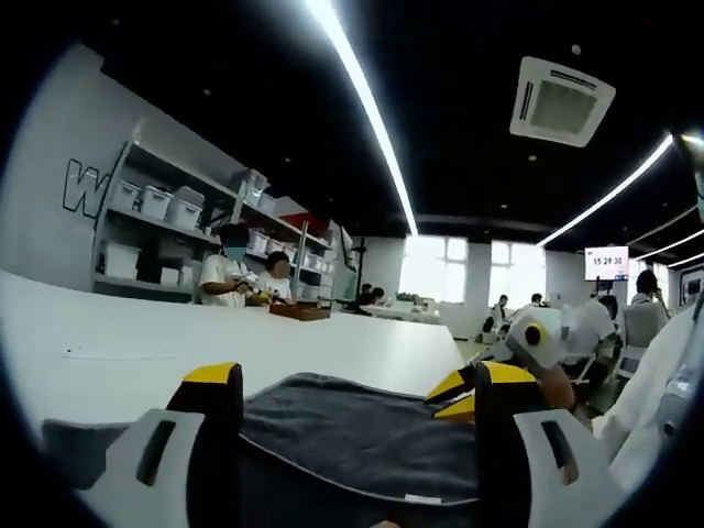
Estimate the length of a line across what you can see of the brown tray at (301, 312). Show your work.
Actual size ≈ 36.2 cm
Opposite edges: (269, 311), (330, 314)
Size in the image = √((330 - 269)² + (314 - 311)²) = 61 px
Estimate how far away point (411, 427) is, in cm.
25.4
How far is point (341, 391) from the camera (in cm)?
36.5
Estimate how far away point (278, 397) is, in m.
0.30
